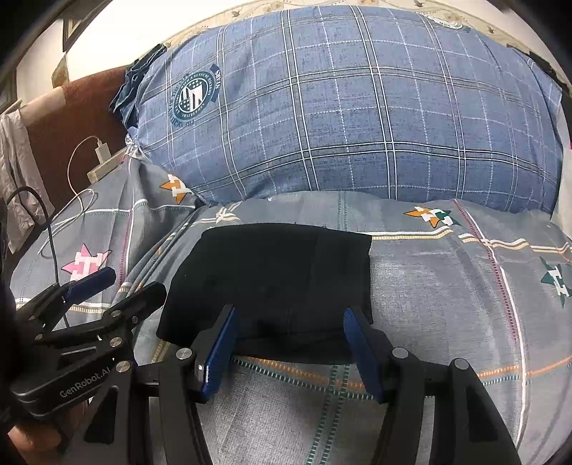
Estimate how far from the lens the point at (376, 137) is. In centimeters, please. approx. 33.9 centimetres
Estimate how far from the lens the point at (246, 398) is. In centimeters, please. approx. 16.3 centimetres
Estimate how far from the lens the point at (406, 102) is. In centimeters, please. approx. 29.3 centimetres
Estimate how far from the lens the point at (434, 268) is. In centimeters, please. approx. 22.1 centimetres
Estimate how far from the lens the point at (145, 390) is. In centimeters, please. approx. 6.1 centimetres
